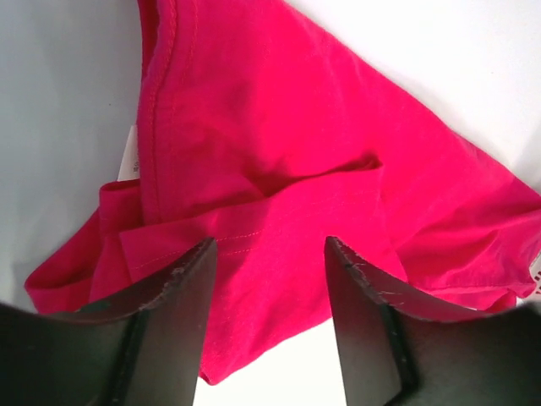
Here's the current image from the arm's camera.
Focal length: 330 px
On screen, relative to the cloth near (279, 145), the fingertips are lower.
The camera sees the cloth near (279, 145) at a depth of 162 mm.
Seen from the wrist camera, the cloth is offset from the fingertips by 5 mm right.
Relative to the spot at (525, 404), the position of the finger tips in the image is higher.
